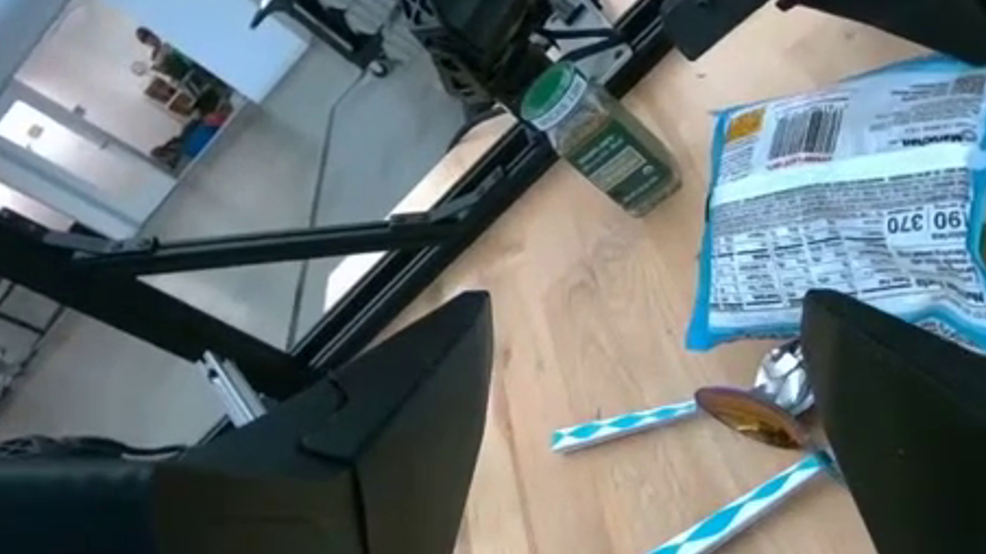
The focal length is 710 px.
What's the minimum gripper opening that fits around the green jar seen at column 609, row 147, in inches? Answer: 1.9 in
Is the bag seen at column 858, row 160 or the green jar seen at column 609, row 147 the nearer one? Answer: The bag
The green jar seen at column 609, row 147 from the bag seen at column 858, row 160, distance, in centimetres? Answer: 19.5 cm
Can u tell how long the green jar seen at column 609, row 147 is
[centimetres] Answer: 11.2 cm
